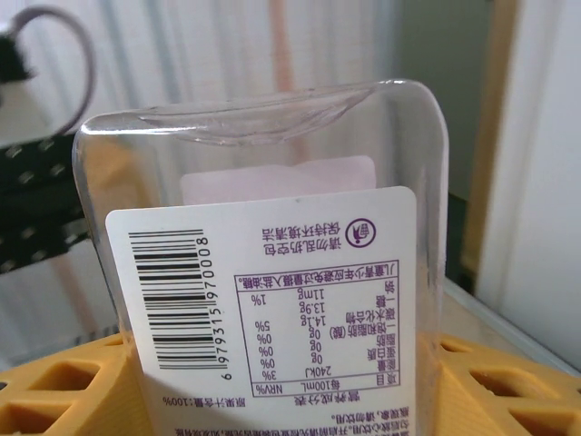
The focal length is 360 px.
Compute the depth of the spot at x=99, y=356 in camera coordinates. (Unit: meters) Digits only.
0.074
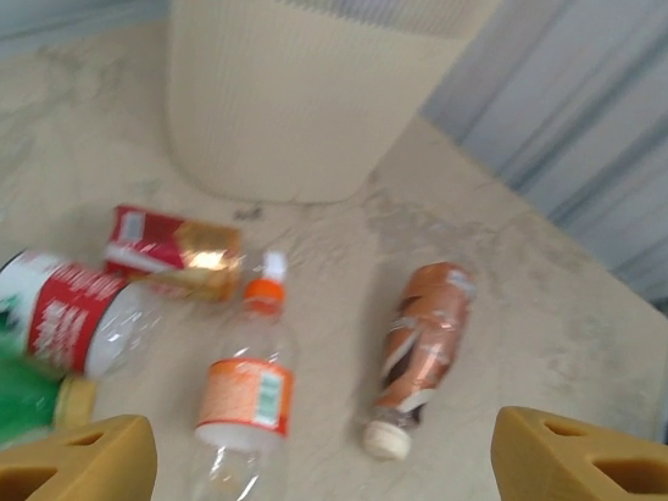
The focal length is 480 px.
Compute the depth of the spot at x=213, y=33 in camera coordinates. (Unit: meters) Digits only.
0.300
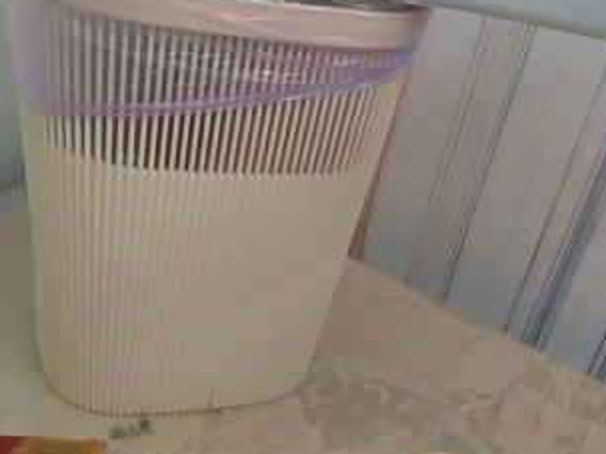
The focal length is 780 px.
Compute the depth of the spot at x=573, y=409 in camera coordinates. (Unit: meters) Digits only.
0.641
